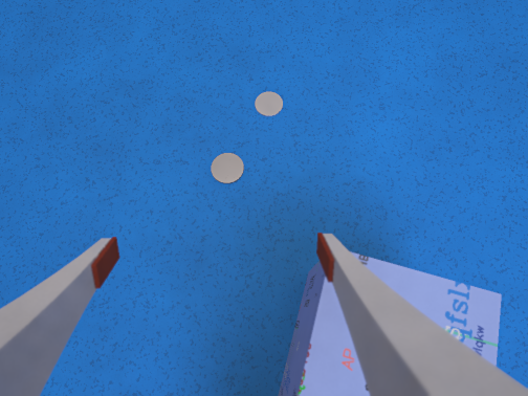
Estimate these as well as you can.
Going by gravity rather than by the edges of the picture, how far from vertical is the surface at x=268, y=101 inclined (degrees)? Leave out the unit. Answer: 90
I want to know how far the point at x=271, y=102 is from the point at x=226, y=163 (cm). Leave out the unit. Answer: 6
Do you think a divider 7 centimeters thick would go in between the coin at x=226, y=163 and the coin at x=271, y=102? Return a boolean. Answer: false
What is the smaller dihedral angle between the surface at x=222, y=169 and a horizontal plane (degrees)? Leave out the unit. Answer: 0
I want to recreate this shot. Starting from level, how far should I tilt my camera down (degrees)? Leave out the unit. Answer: 72
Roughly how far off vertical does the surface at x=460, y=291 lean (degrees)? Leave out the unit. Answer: 90
